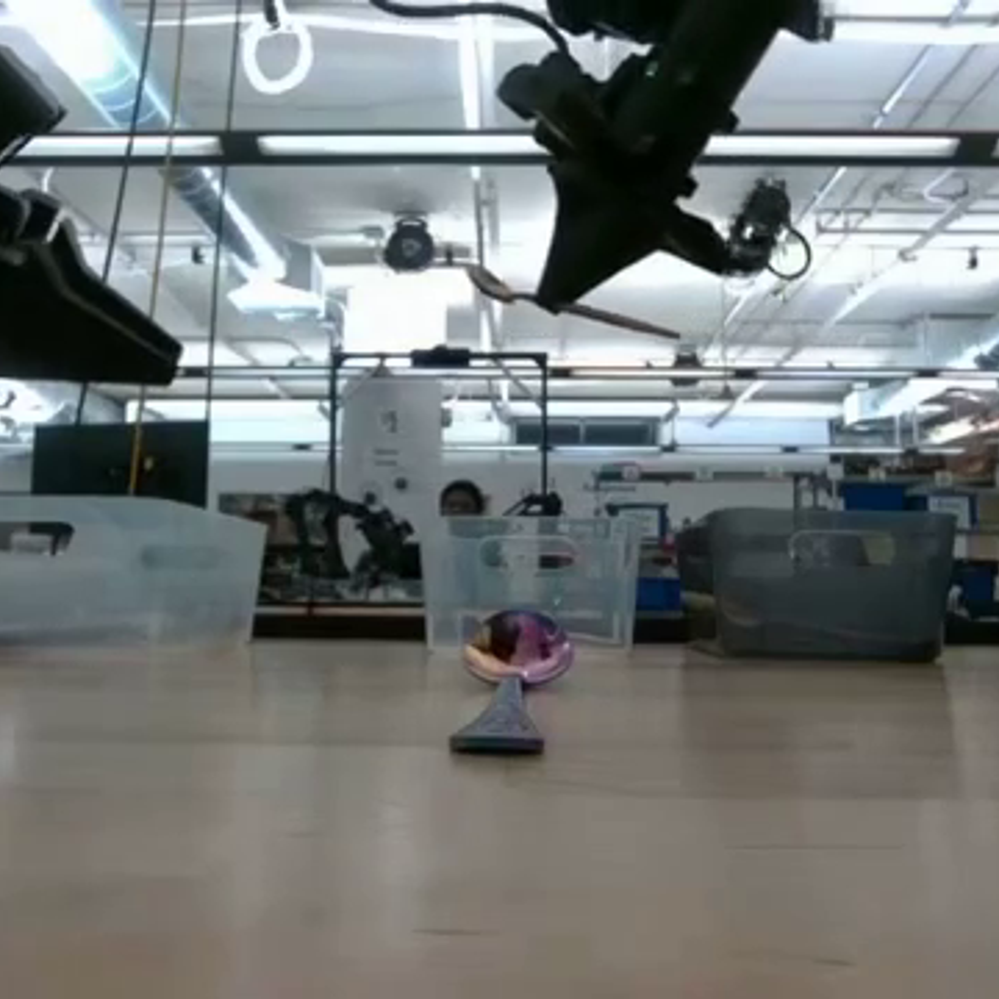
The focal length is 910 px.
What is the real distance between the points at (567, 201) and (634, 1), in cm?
11.6
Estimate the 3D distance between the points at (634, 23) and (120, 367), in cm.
35.2
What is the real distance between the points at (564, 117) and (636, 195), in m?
0.10
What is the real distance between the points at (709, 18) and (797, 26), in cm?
5.7
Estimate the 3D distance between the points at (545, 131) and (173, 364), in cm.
28.5
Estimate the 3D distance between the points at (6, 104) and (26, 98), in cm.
0.7
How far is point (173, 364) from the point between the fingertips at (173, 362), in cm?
2.2
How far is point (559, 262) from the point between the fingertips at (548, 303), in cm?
2.6
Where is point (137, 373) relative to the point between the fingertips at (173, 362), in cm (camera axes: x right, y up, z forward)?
-0.6, -0.9, -2.6
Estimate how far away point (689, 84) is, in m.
0.48
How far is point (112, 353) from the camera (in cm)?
38.2
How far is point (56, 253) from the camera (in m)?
0.41
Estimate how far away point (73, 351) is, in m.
0.38
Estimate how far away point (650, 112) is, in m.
0.49
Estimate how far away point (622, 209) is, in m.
0.50
